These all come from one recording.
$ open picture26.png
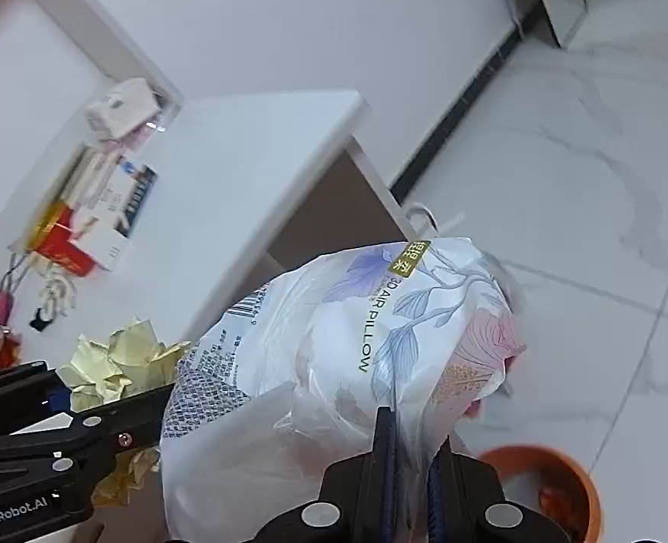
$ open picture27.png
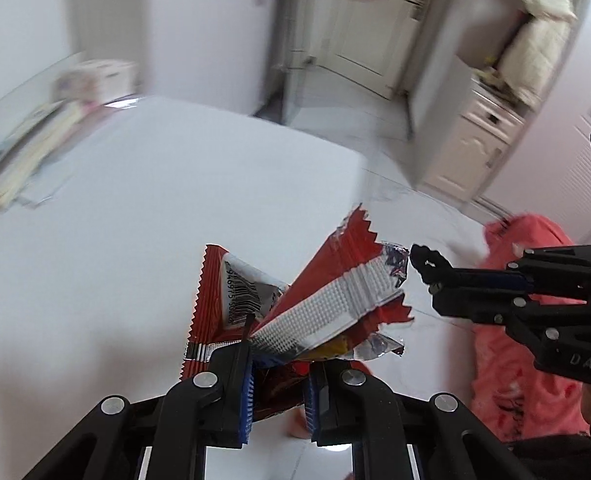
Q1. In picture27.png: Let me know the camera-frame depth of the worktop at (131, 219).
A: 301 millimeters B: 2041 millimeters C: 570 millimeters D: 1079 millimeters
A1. A

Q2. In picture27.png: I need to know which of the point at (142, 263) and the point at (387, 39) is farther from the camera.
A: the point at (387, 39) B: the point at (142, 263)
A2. A

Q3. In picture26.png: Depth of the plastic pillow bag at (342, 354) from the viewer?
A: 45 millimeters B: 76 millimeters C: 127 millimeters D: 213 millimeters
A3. C

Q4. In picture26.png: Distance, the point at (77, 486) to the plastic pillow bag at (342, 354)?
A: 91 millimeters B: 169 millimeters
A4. A

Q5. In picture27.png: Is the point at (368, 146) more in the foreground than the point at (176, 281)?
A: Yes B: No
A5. B

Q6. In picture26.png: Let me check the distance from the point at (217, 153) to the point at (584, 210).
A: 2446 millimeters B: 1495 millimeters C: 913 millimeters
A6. C

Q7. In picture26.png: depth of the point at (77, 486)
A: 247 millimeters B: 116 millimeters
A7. B

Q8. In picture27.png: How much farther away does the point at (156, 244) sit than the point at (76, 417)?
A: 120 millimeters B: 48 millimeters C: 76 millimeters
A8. A

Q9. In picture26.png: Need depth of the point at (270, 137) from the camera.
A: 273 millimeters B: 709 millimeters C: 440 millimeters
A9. C

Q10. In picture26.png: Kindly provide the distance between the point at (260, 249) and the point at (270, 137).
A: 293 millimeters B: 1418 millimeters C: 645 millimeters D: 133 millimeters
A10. D

